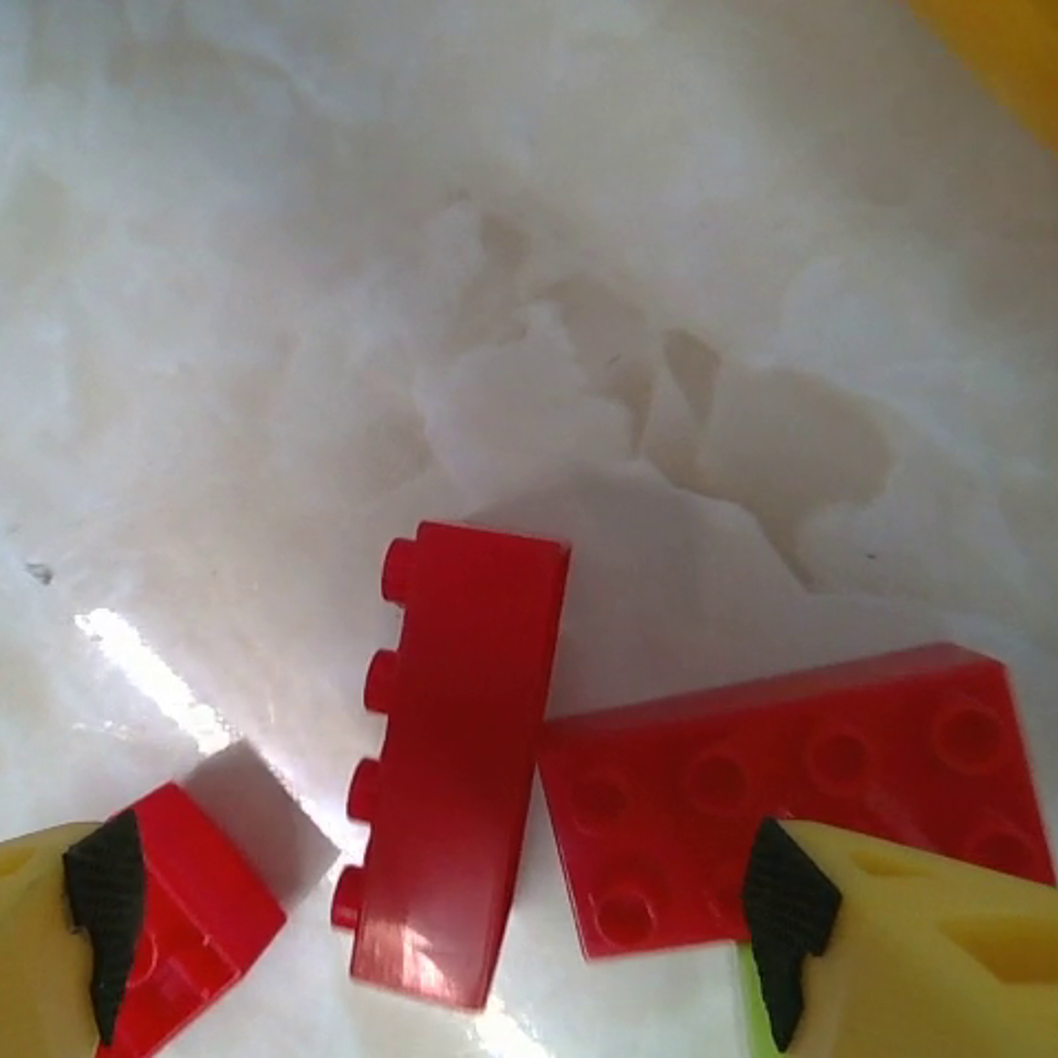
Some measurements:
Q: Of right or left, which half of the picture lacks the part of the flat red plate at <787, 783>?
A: left
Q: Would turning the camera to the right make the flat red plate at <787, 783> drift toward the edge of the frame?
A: no
